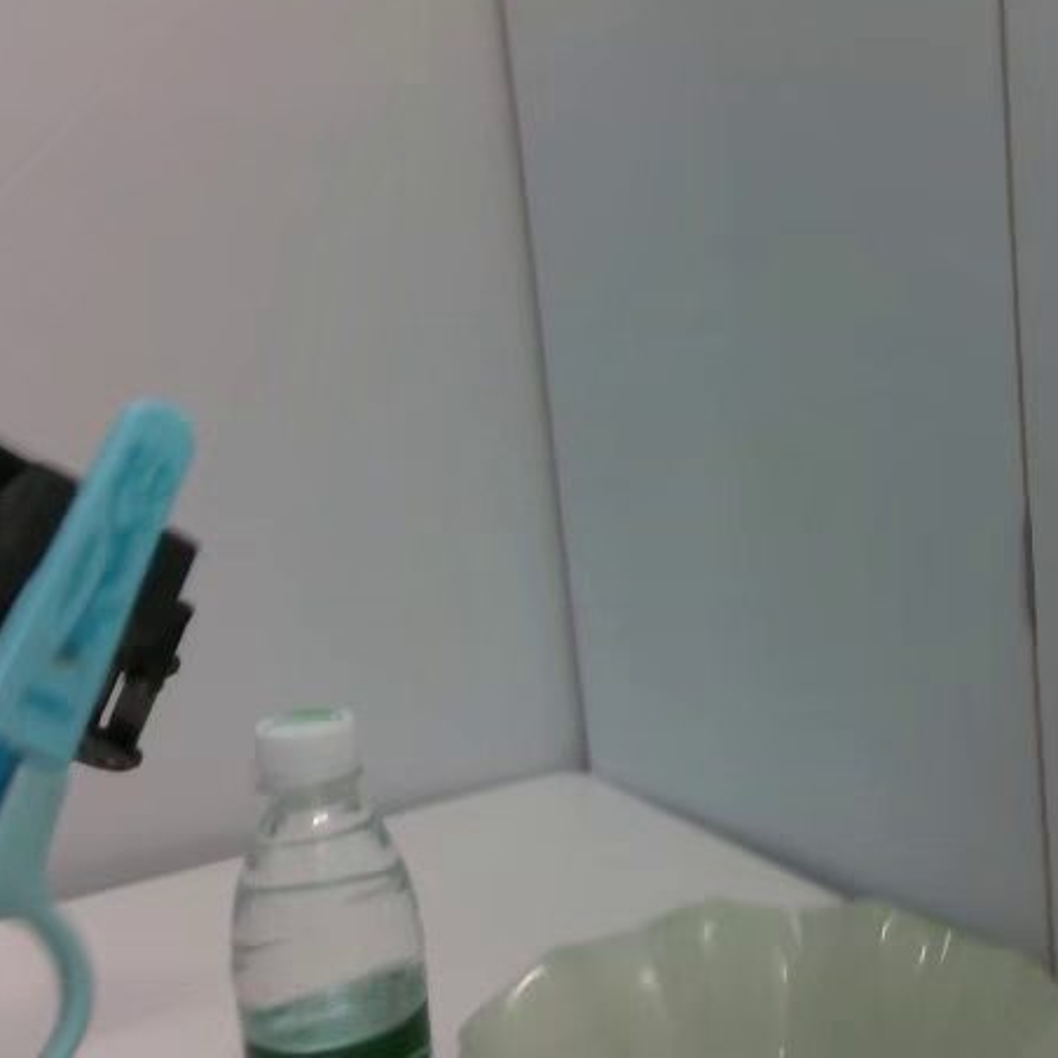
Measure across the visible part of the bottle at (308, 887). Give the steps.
Real span: about 5.4 cm
Edges: (234, 893), (410, 881)
Span in the image = sqrt((410 - 234)^2 + (893 - 881)^2) = 176 px
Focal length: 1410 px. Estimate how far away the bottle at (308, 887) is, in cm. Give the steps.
Depth = focal length * real span / span in the image = 1410 * 5.4 / 176 = 43.3 cm
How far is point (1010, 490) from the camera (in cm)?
59.9
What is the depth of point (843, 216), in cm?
66.0
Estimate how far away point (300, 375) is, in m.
0.857
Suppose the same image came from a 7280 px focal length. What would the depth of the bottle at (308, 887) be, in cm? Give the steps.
Depth = focal length * real span / span in the image = 7280 * 5.4 / 176 = 223.4 cm
